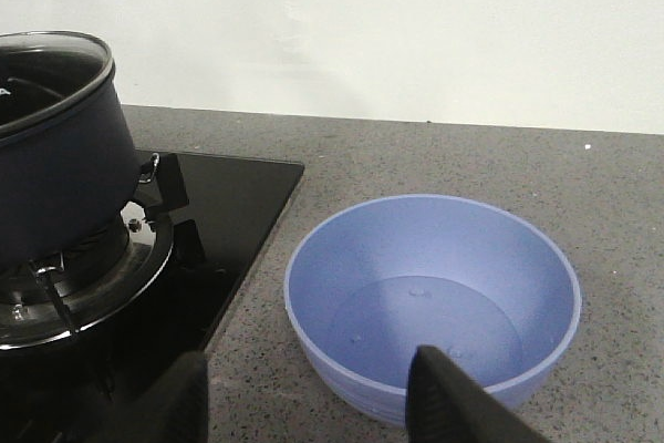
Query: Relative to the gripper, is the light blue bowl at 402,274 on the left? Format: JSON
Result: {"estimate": false}
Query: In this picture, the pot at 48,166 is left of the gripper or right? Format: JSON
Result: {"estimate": "left"}
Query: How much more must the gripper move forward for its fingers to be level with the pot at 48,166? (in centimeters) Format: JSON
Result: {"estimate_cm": 20.5}
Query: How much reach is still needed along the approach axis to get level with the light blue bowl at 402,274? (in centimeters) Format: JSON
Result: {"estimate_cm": 22.9}
